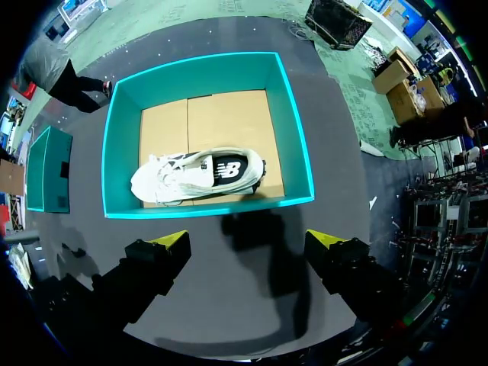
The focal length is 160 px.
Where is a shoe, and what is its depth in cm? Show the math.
Location: (197, 175)
Opposite edges: (195, 152), (201, 198)
Size in pixels = √((201 − 195)² + (198 − 152)²) = 46 px
Actual size ≈ 8.0 cm
Depth = focal length × actual size / size in pixels = 160 × 8.0 / 46 = 27.8 cm
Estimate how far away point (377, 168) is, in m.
1.233
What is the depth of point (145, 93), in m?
0.303
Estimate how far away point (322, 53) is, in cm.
136.6
